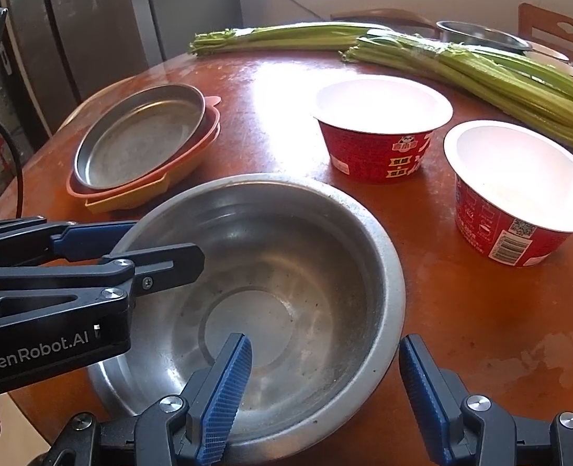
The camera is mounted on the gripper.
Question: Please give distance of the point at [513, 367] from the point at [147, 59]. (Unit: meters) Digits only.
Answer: 1.107

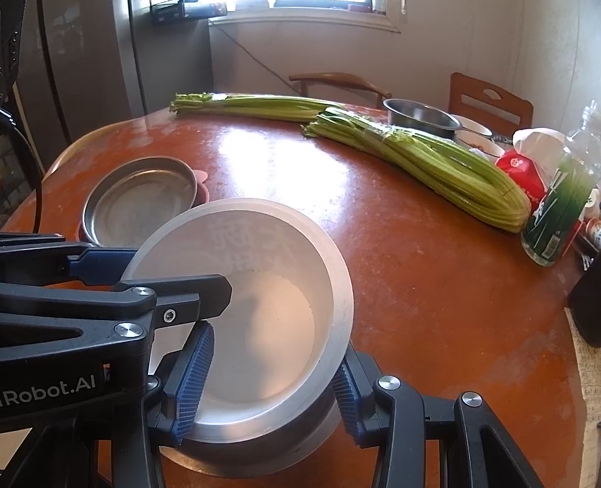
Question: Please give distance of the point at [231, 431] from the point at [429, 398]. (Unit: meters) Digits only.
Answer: 0.064

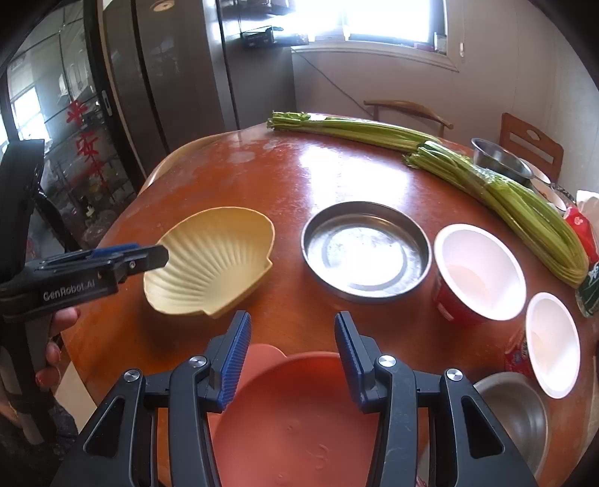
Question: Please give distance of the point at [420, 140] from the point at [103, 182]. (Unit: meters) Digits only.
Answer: 1.860

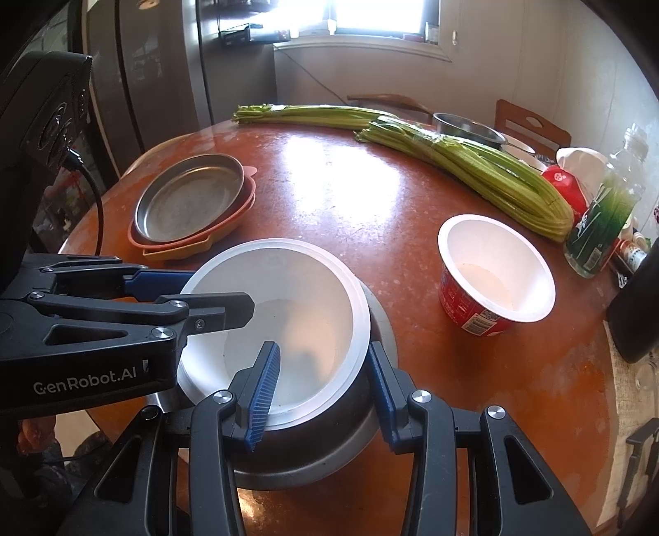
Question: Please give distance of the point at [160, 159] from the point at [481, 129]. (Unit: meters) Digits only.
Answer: 0.718

